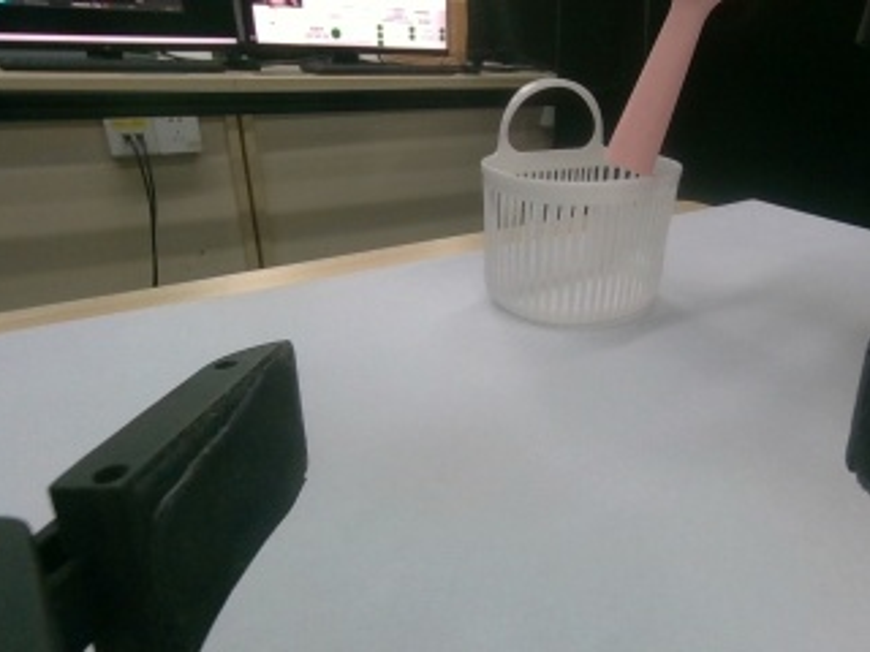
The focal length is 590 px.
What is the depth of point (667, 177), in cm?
36.0
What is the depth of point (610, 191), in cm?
33.4
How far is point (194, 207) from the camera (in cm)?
134.5
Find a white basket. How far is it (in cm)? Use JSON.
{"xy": [577, 213], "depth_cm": 33.6}
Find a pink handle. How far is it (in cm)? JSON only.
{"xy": [642, 129], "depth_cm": 34.6}
